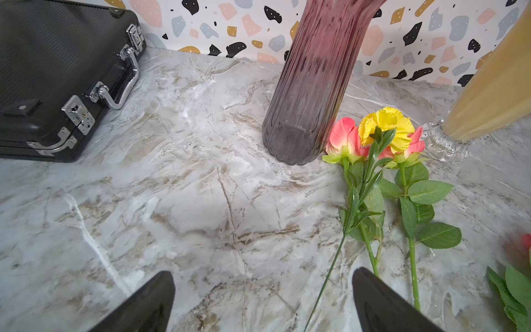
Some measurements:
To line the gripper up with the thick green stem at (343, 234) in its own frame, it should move 10.4 cm to the right and 8.6 cm down.
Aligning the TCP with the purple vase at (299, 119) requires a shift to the right.
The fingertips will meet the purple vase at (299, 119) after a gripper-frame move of 4.6 cm to the right, 3.9 cm up and 17.1 cm forward.
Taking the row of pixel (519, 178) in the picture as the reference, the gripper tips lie below it.
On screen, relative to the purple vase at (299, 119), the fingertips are lower.
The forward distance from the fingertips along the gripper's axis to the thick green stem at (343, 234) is 11.7 cm.
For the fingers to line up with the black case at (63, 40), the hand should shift 29.7 cm to the left.
